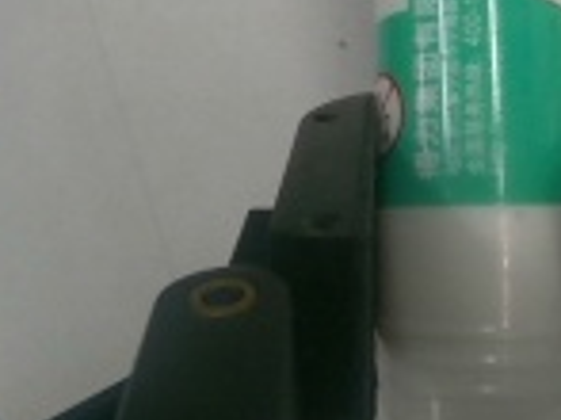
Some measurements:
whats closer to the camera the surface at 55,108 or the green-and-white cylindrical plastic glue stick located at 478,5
the green-and-white cylindrical plastic glue stick located at 478,5
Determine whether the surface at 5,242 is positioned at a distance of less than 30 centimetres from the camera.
yes
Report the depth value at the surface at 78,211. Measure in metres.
0.178 metres
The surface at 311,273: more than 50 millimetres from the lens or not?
yes
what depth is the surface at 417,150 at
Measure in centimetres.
7.7 centimetres
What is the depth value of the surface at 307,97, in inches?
6.7 inches
